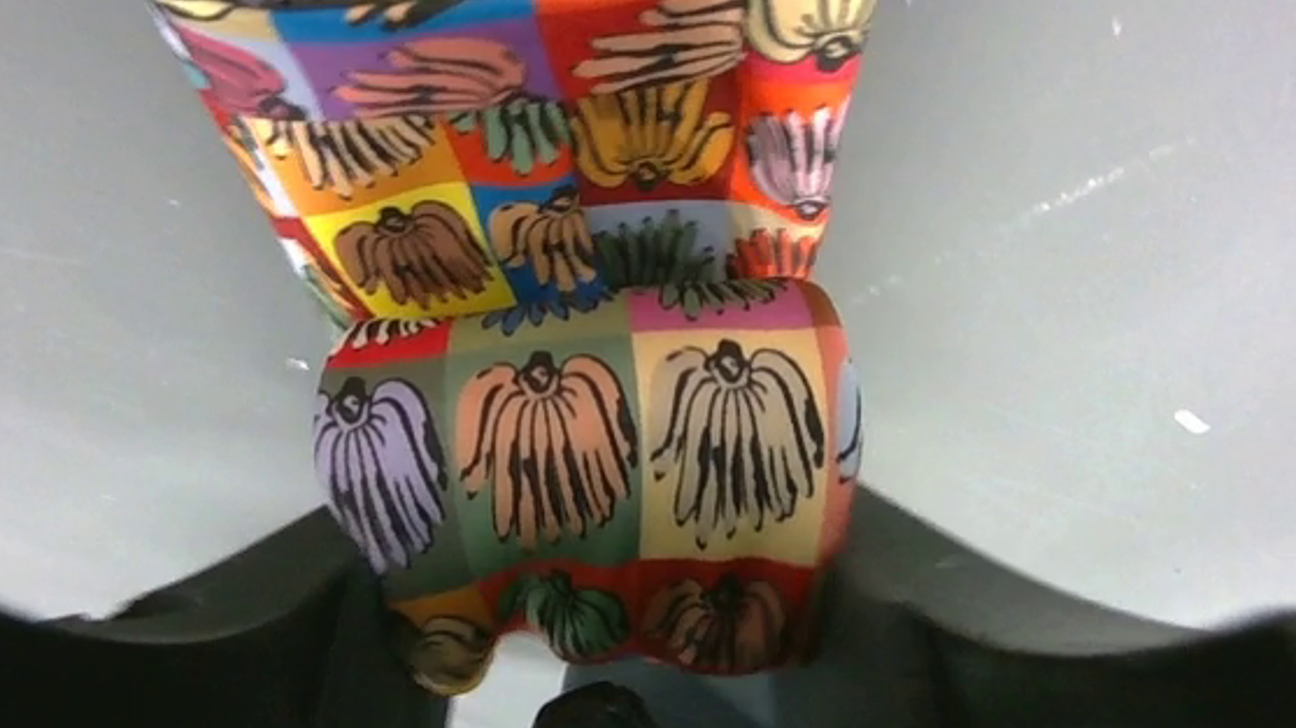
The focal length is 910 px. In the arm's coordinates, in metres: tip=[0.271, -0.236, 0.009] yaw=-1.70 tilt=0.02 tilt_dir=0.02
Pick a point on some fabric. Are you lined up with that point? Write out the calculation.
Fabric: pixel (515, 22)
Where the gripper would land: (608, 422)
Offset right in the picture ≈ -0.005 m
Offset up in the picture ≈ 0.088 m
Picture right, in the arm's axes = (cos(yaw), sin(yaw)) = (cos(-1.70), sin(-1.70)) = (-0.129, -0.992)
Picture up, in the arm's axes = (-sin(yaw), cos(yaw)) = (0.992, -0.129)
Move = offset right × picture right + offset up × picture up = -0.005 × (-0.129, -0.992) + 0.088 × (0.992, -0.129) = (0.088, -0.006) m
Target = tip + move = (0.271, -0.236) + (0.088, -0.006) = (0.359, -0.242) m
Distance to move = √(0.088² + (-0.006)²) = 0.088 m
Lined up (within 0.02 m)? 0.088 ≥ 0.02, so no
